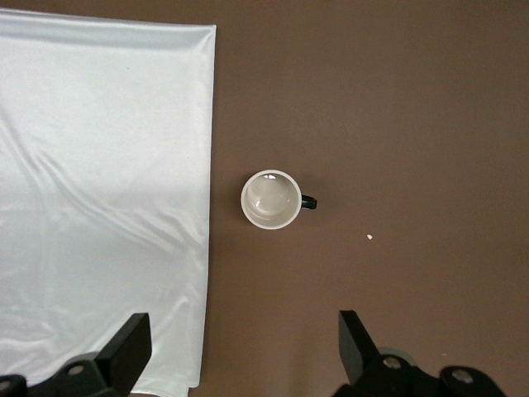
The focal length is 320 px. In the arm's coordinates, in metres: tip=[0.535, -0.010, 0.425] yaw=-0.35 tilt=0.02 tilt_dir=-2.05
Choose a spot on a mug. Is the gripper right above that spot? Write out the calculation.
Mug: pixel (270, 199)
Spot straight below the gripper: (258, 201)
Gap right in the picture ~ 0.021 m
Gap up in the picture ~ 0.001 m
Picture right, in the arm's axes = (cos(yaw), sin(yaw)) = (cos(-0.35), sin(-0.35)) = (0.939, -0.343)
Picture up, in the arm's axes = (-sin(yaw), cos(yaw)) = (0.343, 0.939)
Move = gap right * picture right + gap up * picture up = 0.021 * (0.939, -0.343) + 0.001 * (0.343, 0.939) = (0.020, -0.006) m
Goal = tip + move = (0.535, -0.010) + (0.020, -0.006) = (0.555, -0.016) m
Length of the move = sqrt(0.020**2 + (-0.006)**2) = 0.021 m
Lined up (within 0.02 m)? 0.021 >= 0.02, so no
